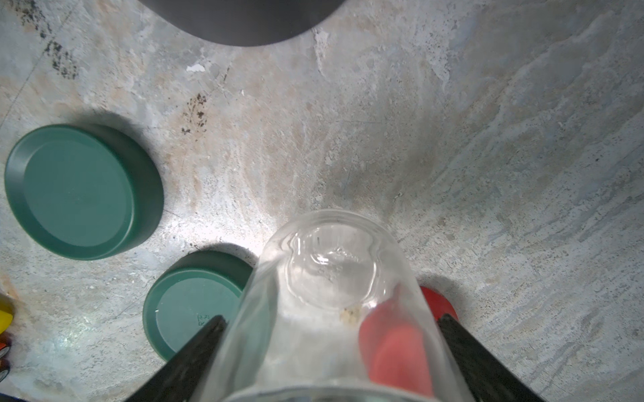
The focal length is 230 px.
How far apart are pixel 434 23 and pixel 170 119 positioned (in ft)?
0.59

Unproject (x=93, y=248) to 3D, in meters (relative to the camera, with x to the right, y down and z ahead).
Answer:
(-0.151, 0.030, 0.145)

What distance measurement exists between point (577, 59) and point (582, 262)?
0.14 meters

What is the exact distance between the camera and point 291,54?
0.14m

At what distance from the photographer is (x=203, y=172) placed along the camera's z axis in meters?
0.16

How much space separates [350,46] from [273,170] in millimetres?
89

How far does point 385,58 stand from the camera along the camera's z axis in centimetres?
14.4

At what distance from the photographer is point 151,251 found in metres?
0.17

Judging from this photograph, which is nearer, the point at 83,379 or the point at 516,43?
the point at 516,43

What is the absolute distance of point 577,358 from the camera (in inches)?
7.59

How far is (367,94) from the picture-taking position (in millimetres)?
148

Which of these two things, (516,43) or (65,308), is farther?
(65,308)

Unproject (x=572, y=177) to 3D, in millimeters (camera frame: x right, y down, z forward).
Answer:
(175, -14, 162)

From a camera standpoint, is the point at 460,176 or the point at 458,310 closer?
the point at 460,176

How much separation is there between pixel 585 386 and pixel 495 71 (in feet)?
0.87

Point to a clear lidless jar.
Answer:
(331, 271)

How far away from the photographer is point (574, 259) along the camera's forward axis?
175mm

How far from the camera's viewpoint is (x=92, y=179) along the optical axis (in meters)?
0.14
